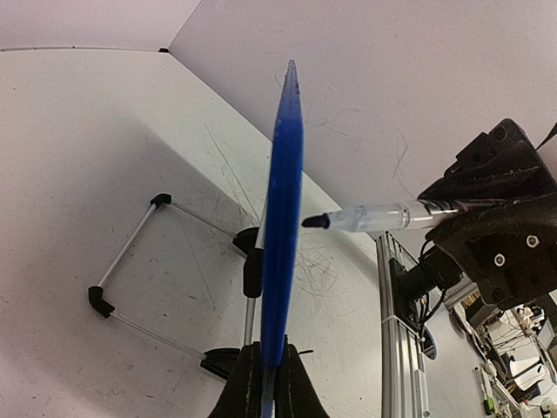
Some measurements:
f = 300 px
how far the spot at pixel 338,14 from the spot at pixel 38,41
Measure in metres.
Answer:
0.599
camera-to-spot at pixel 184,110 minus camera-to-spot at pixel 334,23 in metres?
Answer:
-0.077
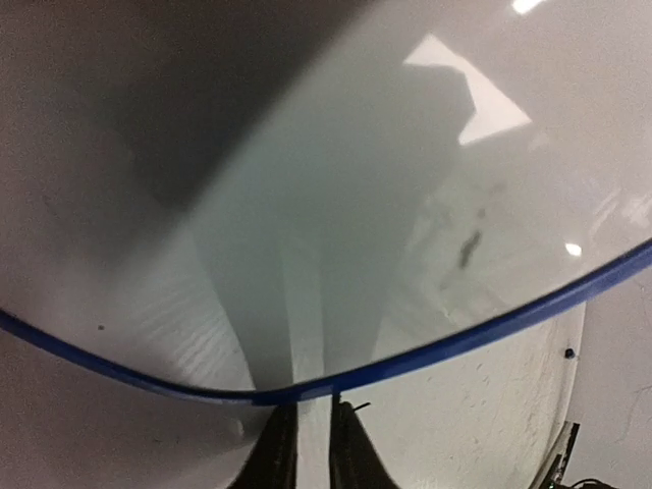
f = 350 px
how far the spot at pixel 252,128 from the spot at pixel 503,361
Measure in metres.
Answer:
0.221
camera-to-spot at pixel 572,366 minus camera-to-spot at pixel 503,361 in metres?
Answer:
0.252
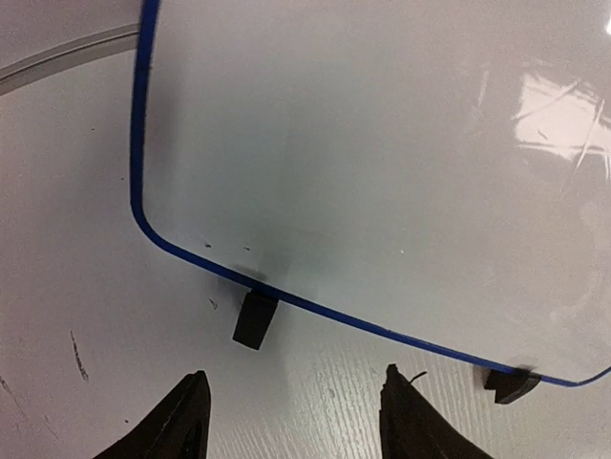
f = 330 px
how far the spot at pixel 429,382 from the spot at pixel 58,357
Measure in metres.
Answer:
0.211
